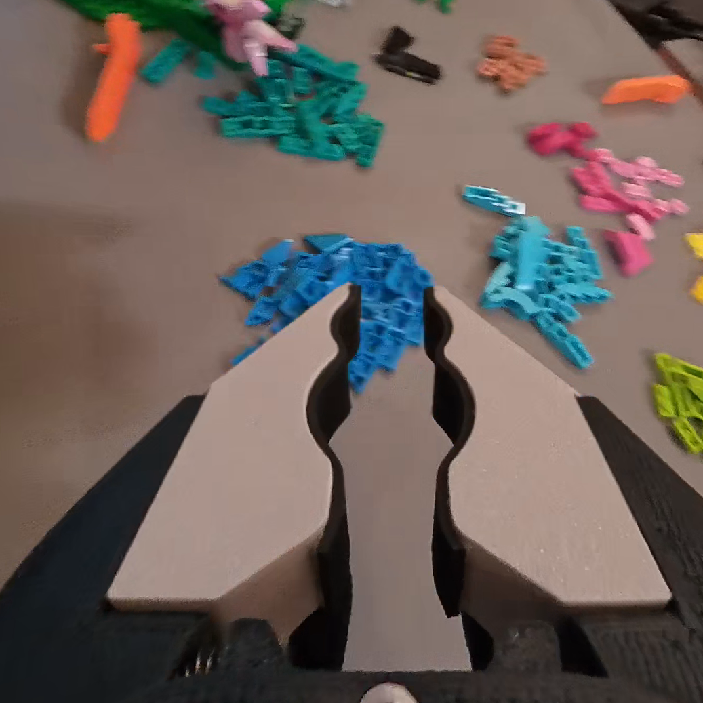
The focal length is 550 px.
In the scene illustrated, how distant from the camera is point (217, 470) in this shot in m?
0.083

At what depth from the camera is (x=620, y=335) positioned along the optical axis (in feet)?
0.887

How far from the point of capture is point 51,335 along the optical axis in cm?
20.9

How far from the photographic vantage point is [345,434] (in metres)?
0.217

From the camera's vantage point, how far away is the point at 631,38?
0.402m

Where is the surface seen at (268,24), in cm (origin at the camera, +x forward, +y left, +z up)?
(25.3, 3.7, 15.1)

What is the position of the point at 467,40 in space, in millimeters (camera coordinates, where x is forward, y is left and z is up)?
(350, -78, 205)

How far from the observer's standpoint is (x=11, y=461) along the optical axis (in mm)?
189

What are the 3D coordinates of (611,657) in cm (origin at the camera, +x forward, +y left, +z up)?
(5.7, -2.8, -3.3)

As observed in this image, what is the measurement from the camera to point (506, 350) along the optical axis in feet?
0.347

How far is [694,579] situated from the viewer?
6.3 cm

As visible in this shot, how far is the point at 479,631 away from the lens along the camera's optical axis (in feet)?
0.637
